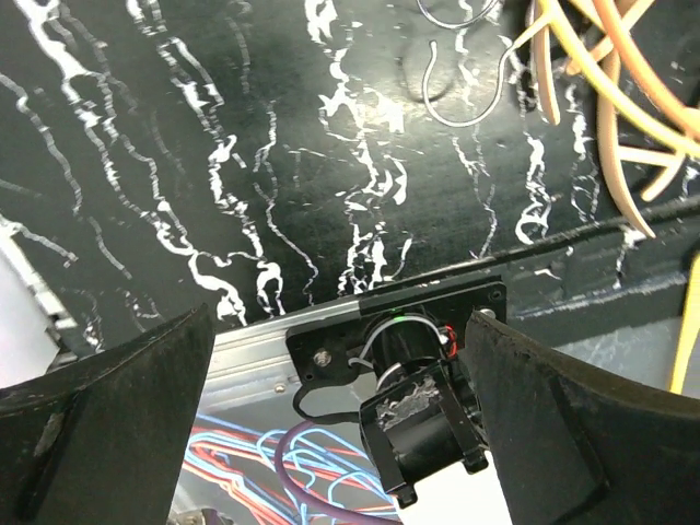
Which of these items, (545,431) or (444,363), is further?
(444,363)

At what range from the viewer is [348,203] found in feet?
1.042

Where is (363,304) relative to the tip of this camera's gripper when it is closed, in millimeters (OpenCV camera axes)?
(20, 15, 221)

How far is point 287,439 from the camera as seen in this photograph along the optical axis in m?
0.394

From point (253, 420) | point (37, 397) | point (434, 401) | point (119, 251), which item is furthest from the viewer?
point (253, 420)

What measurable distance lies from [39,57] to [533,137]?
1.050 ft

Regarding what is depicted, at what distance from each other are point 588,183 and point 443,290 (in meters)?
0.142

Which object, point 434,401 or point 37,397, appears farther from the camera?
point 434,401

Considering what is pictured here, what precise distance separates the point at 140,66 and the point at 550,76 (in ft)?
0.849

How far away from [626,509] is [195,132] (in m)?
0.282

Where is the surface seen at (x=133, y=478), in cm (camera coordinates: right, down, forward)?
(-4.7, 4.8, 9.5)

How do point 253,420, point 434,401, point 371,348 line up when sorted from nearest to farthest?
point 434,401
point 371,348
point 253,420

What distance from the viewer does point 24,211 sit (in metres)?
0.289

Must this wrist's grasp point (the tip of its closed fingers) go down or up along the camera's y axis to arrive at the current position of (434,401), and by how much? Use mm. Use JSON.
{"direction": "down", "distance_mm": 65}

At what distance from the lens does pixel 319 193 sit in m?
0.310

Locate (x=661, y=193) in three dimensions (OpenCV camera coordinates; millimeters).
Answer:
(262, -59, 348)

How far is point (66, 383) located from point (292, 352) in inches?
12.15

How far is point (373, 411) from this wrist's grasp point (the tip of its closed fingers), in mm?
151

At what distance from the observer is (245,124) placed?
0.278m

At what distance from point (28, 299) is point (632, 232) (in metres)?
0.502

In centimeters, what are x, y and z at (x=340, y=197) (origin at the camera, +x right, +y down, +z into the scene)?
(-0.1, -5.0, 31.4)

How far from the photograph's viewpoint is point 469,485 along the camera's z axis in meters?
0.236

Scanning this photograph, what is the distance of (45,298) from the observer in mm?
328

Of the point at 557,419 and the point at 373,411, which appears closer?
the point at 557,419

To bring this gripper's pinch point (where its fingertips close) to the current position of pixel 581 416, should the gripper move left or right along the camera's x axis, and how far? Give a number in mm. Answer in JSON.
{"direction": "right", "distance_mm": 44}

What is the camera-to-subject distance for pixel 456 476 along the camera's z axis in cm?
24.1

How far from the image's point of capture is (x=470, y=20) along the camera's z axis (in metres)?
0.263
